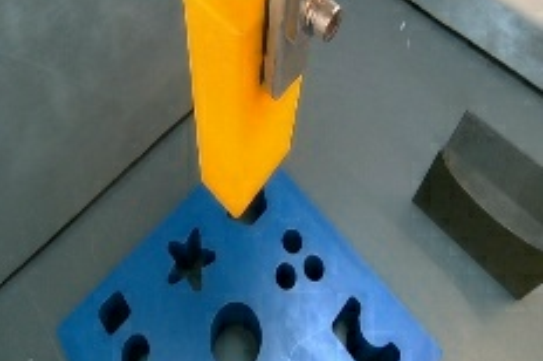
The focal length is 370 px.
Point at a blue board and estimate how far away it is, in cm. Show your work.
Position in the image: (324, 341)
Opposite edges: (85, 297), (396, 297)
Size in pixels = 396 - 85 = 311 px
Actual size: about 27.0 cm
Depth = focal length * actual size / size in pixels = 370 * 27.0 / 311 = 32.1 cm
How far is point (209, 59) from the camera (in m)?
0.138
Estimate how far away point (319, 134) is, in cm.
45.8
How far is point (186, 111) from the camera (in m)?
0.468
